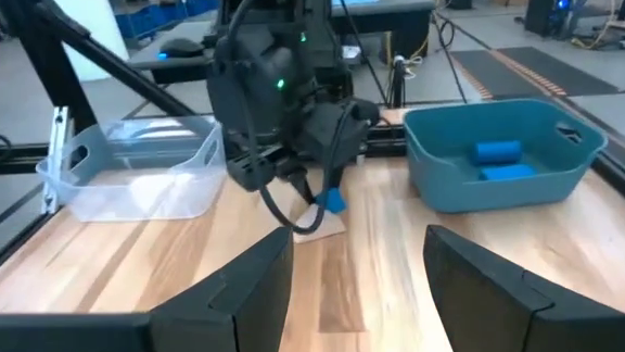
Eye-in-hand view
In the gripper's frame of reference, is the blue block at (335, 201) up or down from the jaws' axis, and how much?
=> The gripper's vertical error to the blue block at (335, 201), expressed in its own frame, is 0.122 m down.
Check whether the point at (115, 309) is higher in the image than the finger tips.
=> No.
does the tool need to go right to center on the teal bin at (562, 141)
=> yes
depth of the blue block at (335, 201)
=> The blue block at (335, 201) sits about 0.434 m away.
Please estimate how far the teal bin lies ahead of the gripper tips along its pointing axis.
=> Roughly 0.338 m.
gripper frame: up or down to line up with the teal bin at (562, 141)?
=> In the gripper's own frame, pointing straight at the teal bin at (562, 141) requires the gripper to move down.
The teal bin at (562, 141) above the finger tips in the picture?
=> Yes.
